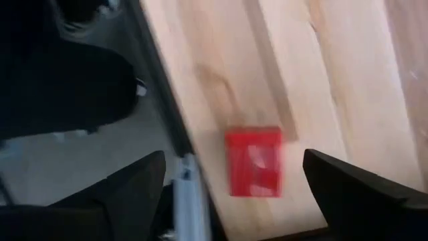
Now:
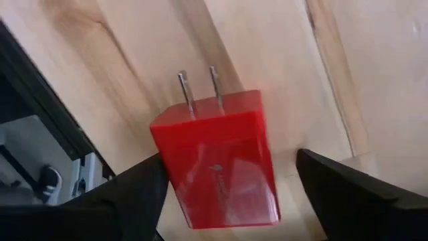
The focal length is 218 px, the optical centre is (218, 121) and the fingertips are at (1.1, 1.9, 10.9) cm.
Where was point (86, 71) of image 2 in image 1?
[207, 108]
